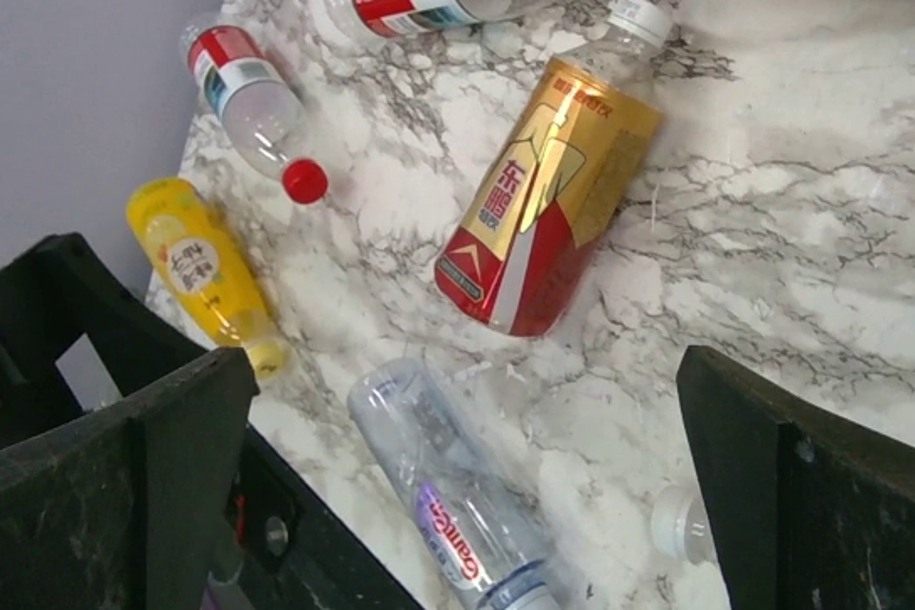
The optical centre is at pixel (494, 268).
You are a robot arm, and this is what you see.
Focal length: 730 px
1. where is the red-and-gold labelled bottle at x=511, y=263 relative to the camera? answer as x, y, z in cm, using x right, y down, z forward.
(0.9, -0.2, 37.3)
